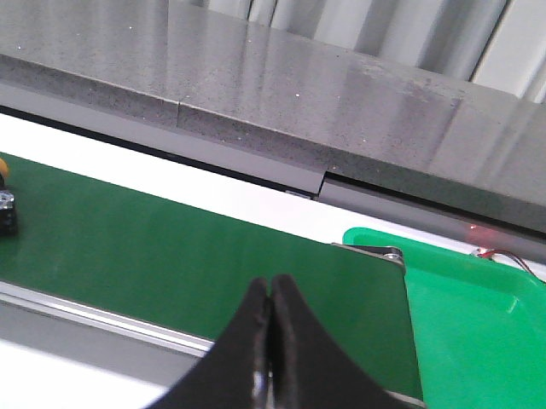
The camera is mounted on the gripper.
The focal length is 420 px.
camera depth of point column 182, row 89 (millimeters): 615
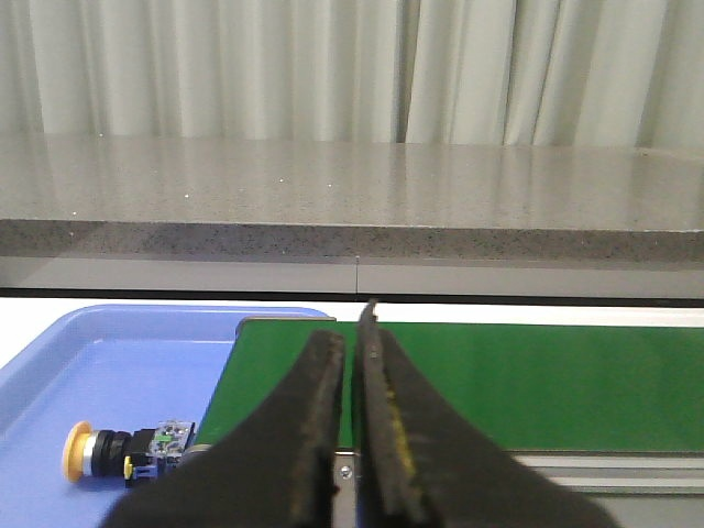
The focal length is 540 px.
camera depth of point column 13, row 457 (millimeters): 379
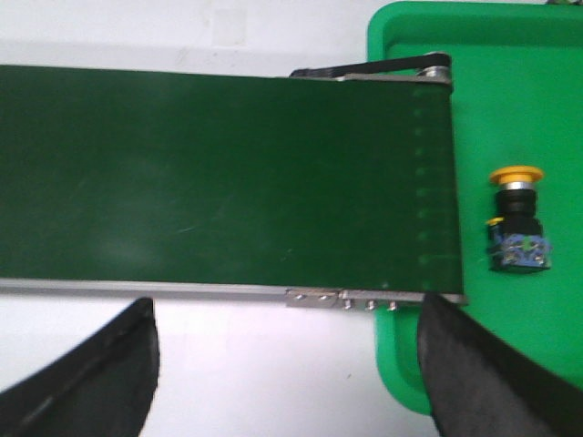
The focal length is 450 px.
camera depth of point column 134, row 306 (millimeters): 107
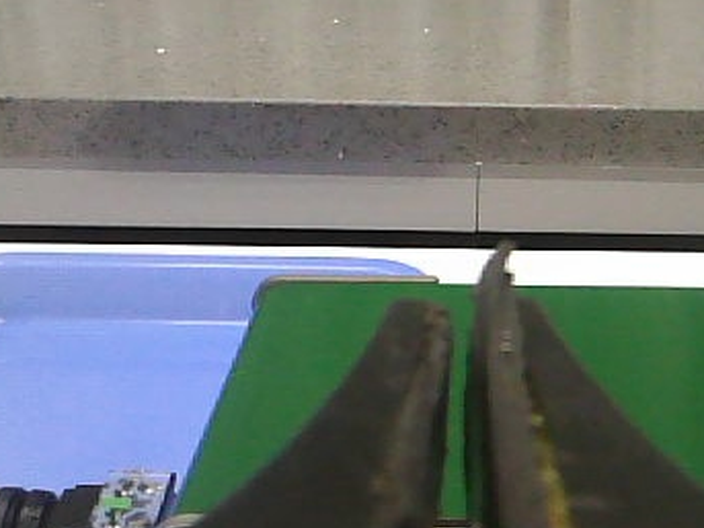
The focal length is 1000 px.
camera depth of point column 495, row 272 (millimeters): 131
